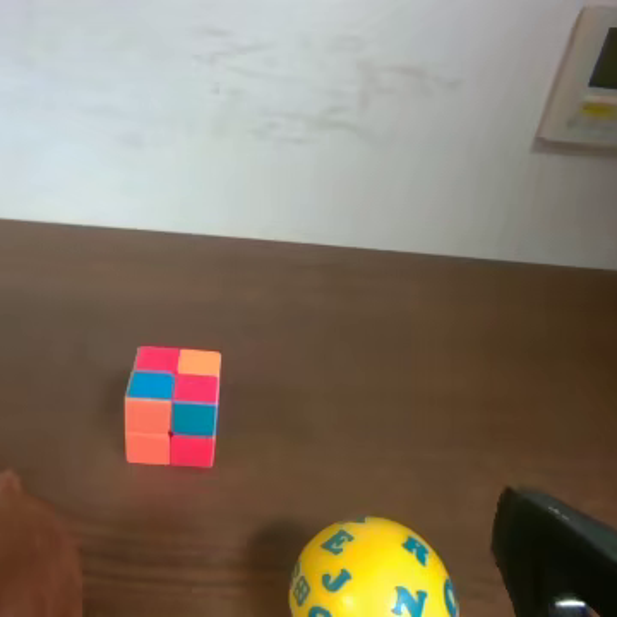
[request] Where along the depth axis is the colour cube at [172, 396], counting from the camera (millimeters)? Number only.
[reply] 306
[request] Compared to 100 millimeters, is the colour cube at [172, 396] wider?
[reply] no
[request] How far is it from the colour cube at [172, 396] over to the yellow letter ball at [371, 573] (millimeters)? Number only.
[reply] 141
